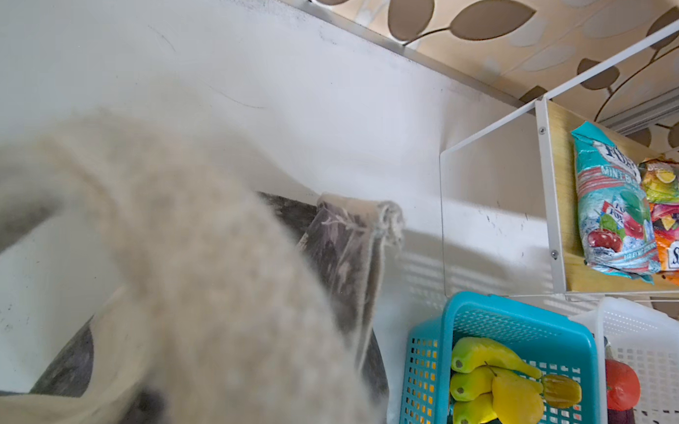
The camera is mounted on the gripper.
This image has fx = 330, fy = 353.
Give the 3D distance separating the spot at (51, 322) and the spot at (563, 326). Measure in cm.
That's roughly 52.5 centimetres.
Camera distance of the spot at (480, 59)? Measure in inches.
Estimated at 22.2 inches.
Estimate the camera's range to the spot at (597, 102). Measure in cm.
I'd estimate 64.8 centimetres.
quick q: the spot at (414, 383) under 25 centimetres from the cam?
no
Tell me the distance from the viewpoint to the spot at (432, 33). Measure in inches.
Depth: 20.5 inches.
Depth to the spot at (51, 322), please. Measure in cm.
Estimated at 27.1 centimetres.
